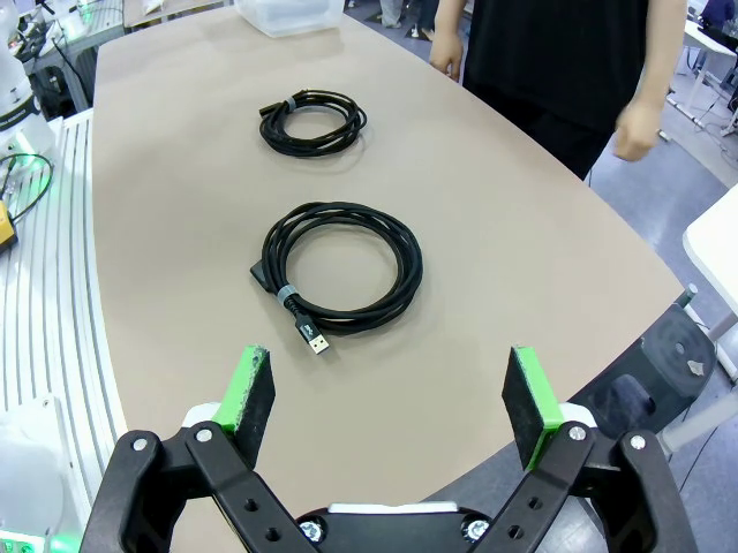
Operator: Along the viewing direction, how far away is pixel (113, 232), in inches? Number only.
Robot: 16
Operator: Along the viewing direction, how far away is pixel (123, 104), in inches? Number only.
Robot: 23
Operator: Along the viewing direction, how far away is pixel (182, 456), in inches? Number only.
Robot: 4
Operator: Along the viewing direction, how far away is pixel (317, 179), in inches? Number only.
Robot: 19
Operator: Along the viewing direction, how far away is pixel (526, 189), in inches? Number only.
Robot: 19
